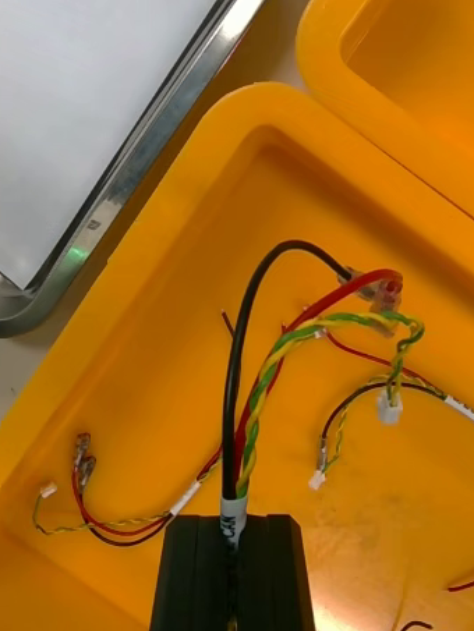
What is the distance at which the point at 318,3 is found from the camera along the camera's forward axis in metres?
0.177

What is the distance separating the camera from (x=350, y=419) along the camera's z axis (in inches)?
11.35

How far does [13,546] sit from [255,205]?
0.786 ft

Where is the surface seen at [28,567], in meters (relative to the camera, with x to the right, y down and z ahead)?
(-0.118, 0.142, 0.323)

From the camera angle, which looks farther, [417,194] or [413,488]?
[413,488]

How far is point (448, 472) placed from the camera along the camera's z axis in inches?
11.49

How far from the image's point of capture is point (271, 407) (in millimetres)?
290

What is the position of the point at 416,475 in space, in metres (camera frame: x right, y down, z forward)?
(0.093, 0.083, 0.294)

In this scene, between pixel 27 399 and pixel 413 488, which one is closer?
pixel 27 399

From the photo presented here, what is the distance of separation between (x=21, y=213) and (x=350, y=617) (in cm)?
28.4

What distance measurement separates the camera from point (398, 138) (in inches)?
7.41

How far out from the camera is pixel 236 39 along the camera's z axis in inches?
8.44

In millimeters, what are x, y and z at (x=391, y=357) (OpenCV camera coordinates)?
(77, 20, 277)

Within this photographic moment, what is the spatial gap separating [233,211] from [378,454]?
0.480ft

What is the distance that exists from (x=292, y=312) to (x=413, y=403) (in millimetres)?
77

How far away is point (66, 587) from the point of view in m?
0.328

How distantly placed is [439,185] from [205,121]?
0.086 meters

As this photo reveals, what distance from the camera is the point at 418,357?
27.6 centimetres

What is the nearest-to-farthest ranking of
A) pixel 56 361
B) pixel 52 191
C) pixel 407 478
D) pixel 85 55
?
pixel 56 361, pixel 85 55, pixel 52 191, pixel 407 478

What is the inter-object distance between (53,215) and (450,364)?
0.211m

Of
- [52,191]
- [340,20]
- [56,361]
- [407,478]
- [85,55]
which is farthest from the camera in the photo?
[407,478]

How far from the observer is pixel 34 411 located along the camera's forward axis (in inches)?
9.13

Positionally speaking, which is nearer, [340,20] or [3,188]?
[340,20]
